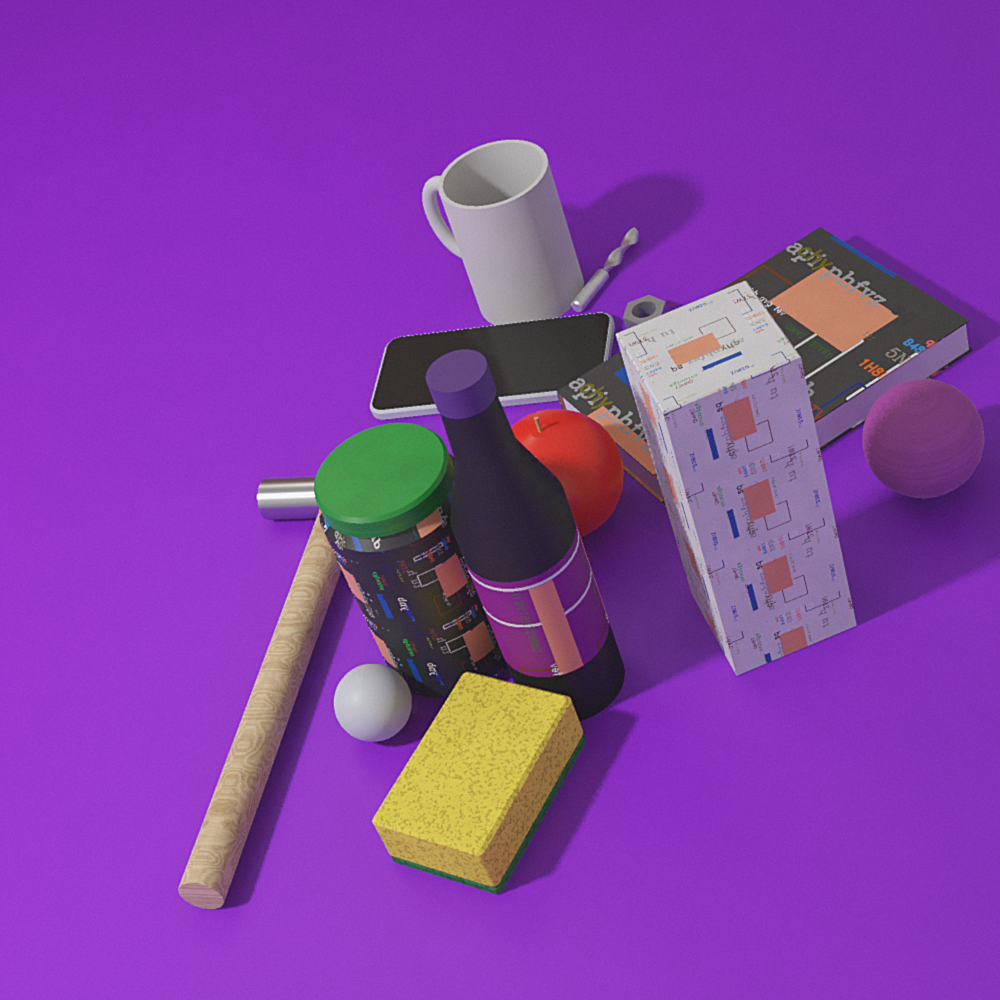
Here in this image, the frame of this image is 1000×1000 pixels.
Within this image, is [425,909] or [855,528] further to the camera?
[855,528]

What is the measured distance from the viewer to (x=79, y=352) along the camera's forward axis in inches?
55.10

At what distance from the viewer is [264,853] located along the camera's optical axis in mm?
1018

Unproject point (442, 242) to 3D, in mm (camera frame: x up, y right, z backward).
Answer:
(179, -40, -1317)

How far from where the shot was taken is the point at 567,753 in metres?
1.00

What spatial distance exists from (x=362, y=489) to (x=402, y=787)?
155mm

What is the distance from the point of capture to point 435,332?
1.29m

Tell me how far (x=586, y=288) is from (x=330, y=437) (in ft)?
0.65

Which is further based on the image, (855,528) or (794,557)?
(855,528)

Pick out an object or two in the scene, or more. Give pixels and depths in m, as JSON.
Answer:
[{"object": "ball", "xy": [923, 438], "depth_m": 1.027}, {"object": "phone", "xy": [510, 356], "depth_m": 1.249}]

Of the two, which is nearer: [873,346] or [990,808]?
[990,808]

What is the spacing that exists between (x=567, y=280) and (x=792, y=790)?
17.37 inches

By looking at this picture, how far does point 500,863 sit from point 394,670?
0.14m

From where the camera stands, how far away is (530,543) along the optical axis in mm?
933

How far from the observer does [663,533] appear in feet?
3.64

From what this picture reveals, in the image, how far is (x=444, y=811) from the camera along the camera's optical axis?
95.7cm

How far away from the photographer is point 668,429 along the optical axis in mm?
894

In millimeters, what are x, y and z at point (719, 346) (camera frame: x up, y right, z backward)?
(74, 105, -910)
